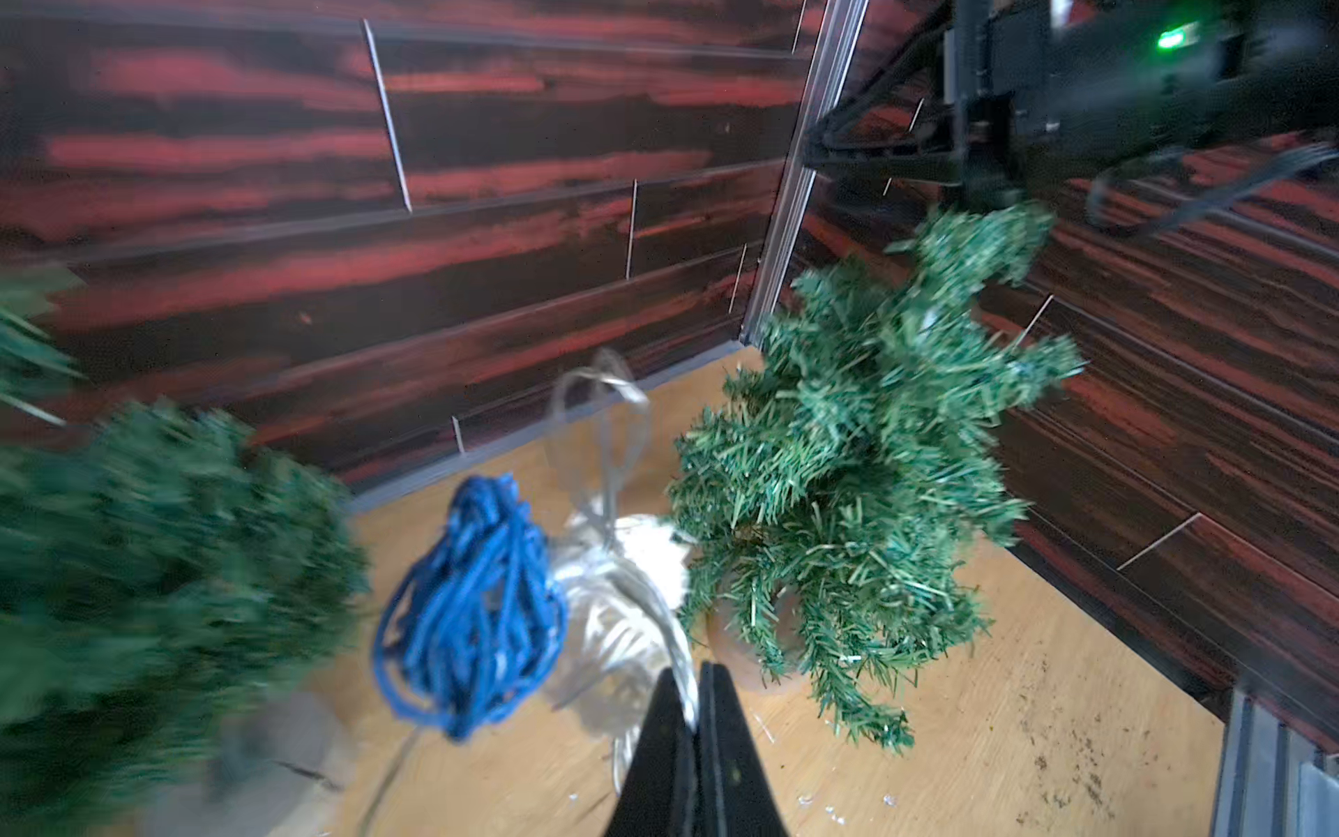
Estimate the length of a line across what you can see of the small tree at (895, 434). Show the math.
Actual span ≈ 28.8 cm
Edges: (757, 652), (1038, 209)
Span in pixels = √((1038 − 757)² + (652 − 209)²) = 525 px
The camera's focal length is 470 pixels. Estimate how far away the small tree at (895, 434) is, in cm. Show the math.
Depth = focal length × actual span / span in pixels = 470 × 28.8 / 525 = 25.8 cm
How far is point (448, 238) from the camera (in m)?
0.404
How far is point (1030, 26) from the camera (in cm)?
16.9
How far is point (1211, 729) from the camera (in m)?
0.477
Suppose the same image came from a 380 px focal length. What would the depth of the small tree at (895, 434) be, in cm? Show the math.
Depth = focal length × actual span / span in pixels = 380 × 28.8 / 525 = 20.8 cm
